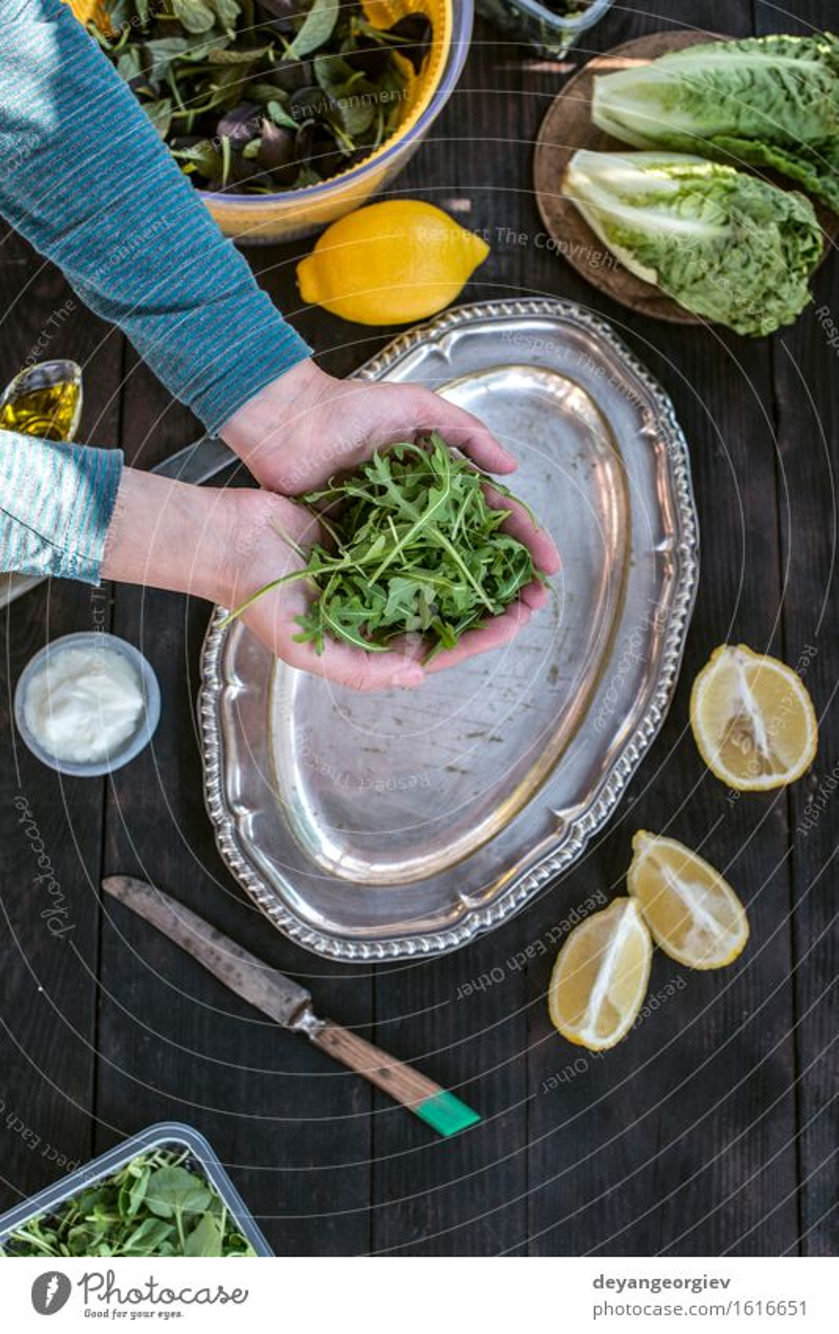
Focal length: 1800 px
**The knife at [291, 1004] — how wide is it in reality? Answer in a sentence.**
Width-wise, the knife at [291, 1004] comes in at 2.0 centimeters.

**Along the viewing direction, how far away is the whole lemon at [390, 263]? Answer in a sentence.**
From where the picture was taken, the whole lemon at [390, 263] is about 85.6 centimeters away.

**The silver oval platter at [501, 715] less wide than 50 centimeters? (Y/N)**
Y.

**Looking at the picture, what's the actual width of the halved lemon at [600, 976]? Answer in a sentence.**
The true width of the halved lemon at [600, 976] is 4.6 centimeters.

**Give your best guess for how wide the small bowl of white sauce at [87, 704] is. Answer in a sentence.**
The small bowl of white sauce at [87, 704] is roughly 7.1 centimeters across.

